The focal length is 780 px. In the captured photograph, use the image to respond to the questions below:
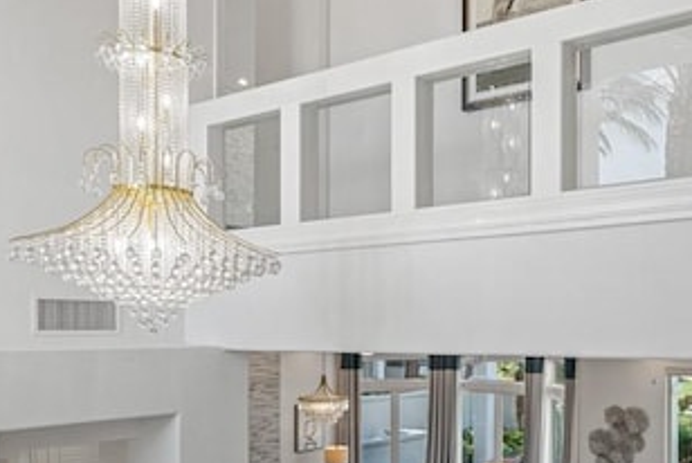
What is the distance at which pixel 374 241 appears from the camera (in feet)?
12.9

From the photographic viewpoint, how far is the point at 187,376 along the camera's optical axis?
15.8 feet

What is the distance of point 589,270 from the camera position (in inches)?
122

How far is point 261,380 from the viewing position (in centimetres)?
1095

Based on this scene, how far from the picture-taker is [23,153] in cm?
471

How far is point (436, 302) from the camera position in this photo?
3.64 m

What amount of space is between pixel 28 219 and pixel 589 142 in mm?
3121

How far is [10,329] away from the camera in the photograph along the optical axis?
14.8 feet

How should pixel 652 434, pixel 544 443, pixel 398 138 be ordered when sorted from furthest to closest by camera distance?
pixel 544 443 → pixel 652 434 → pixel 398 138

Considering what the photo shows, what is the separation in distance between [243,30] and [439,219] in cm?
291

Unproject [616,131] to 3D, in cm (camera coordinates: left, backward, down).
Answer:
(-114, -321, -43)

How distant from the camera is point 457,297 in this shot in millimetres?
3564

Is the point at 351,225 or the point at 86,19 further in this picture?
the point at 86,19

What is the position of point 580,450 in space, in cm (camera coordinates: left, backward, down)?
(-320, -1003, 299)

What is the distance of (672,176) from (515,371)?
982 centimetres

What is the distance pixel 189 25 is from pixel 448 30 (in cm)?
192

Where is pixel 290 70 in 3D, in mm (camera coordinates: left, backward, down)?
(390, -6401, -1226)

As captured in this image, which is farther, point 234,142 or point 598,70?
point 234,142

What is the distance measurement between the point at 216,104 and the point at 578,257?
266 centimetres

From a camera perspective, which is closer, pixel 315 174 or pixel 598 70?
pixel 598 70

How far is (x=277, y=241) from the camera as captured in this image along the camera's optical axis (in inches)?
176

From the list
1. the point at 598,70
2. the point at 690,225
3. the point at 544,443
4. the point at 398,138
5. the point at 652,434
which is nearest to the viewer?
the point at 690,225

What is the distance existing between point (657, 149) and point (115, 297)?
223cm
